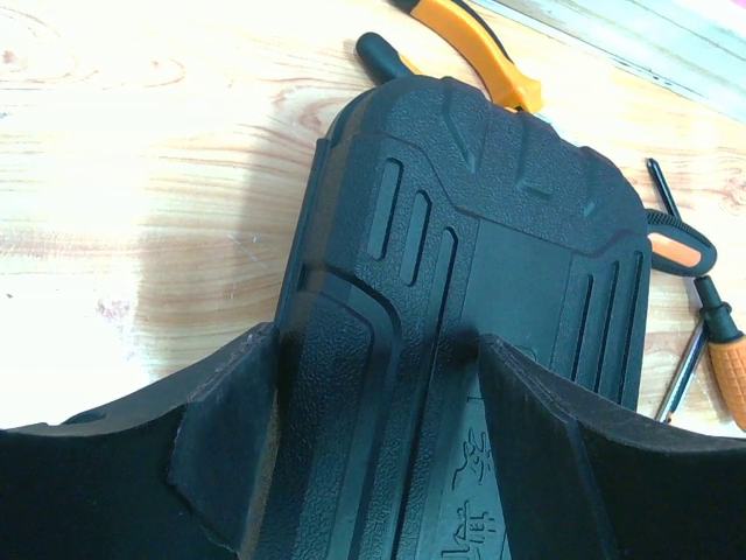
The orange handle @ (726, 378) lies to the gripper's right.
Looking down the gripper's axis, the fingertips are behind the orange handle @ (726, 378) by 5.9 cm.
